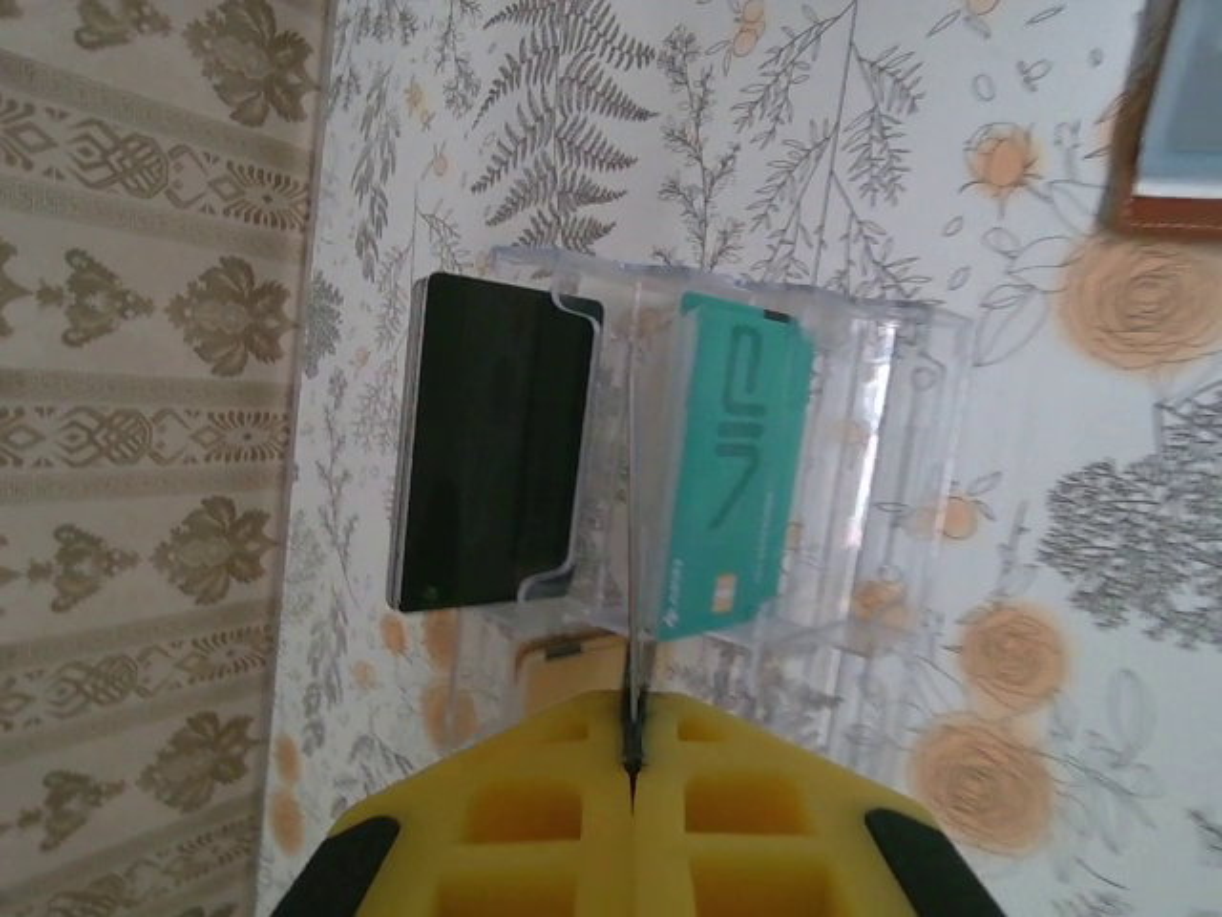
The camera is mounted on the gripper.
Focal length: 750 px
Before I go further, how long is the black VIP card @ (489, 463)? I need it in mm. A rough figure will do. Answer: 85 millimetres.
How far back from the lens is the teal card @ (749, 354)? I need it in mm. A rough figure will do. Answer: 201 millimetres.
